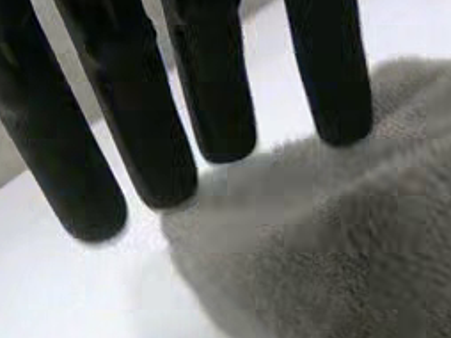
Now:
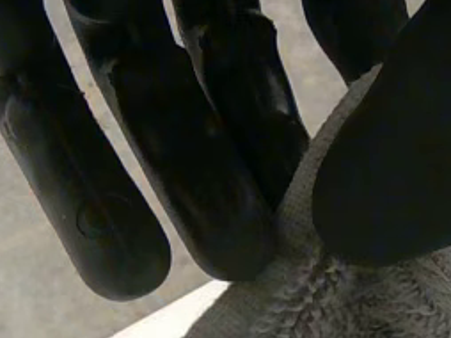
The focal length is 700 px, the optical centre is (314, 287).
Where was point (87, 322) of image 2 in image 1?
out of view
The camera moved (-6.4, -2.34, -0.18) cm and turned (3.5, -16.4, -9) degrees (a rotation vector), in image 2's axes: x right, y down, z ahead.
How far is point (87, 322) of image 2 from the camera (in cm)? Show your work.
In image 1: out of view, so can't triangulate
Depth ≈ 64.8 cm
